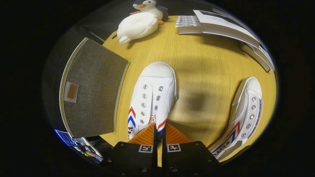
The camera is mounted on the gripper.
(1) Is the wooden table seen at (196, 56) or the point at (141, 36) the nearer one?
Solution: It's the wooden table seen at (196, 56).
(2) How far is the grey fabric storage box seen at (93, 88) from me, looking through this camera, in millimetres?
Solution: Depth: 136 millimetres.
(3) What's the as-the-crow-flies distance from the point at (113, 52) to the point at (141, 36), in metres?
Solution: Around 0.113 metres.
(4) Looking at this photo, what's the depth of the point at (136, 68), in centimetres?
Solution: About 21.9 centimetres.
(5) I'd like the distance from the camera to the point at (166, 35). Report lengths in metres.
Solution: About 0.206 metres.
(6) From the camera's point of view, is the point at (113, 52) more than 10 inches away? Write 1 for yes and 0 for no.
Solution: 0
